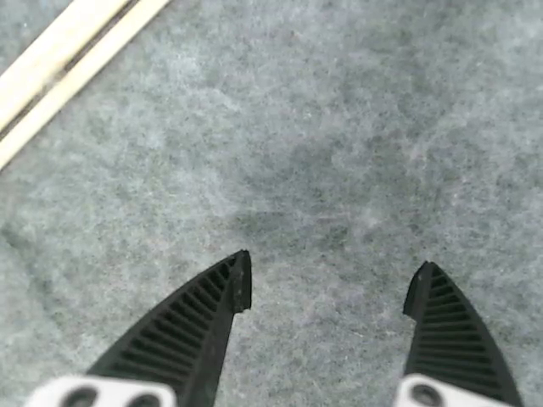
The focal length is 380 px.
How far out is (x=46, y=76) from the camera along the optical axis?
130 millimetres

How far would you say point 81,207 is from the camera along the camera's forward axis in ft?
0.45

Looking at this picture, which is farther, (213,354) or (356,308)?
(356,308)

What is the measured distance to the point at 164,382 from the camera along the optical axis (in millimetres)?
77

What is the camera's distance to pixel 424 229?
0.13 m

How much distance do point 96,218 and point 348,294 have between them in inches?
3.67

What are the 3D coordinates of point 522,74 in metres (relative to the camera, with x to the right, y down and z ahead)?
(0.080, -0.043, 0.126)

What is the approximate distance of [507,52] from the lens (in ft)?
0.41

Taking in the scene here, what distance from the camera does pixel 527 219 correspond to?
13.1 centimetres

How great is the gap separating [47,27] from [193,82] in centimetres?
5.3

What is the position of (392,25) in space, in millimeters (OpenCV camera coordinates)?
(37, -59, 126)

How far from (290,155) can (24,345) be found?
4.74 inches

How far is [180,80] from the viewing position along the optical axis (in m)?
0.13

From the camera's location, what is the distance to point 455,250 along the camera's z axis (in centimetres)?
13.3

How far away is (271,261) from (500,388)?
0.251ft

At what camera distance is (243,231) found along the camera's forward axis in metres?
0.13

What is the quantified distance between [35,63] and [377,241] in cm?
13.1

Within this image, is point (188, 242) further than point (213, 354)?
Yes

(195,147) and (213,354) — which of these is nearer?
(213,354)

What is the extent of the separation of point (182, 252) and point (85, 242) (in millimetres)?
35

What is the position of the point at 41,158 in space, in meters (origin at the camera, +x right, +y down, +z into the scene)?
(-0.083, -0.016, 0.134)
